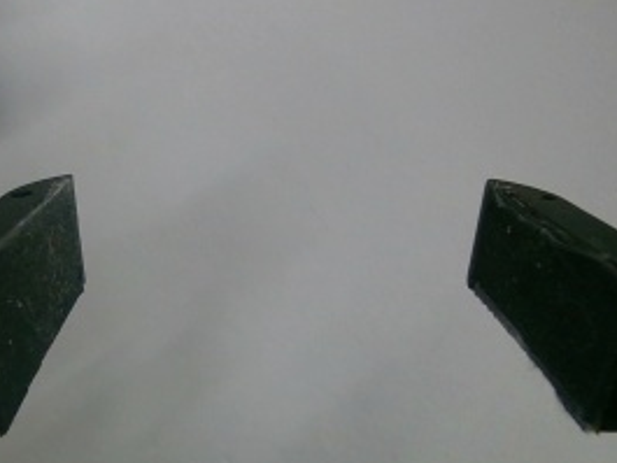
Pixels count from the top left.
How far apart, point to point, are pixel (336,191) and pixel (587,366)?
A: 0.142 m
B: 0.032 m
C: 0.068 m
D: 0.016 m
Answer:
A: 0.142 m
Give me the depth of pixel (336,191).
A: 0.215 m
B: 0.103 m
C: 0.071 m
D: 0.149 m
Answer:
A: 0.215 m
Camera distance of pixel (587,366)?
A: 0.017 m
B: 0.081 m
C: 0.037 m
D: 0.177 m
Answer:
B: 0.081 m
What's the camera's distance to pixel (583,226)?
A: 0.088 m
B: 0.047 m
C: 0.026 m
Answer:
A: 0.088 m
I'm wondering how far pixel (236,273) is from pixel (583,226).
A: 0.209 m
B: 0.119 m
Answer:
B: 0.119 m
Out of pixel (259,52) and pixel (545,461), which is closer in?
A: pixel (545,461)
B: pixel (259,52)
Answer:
A: pixel (545,461)
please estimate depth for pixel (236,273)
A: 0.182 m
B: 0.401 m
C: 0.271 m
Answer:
A: 0.182 m
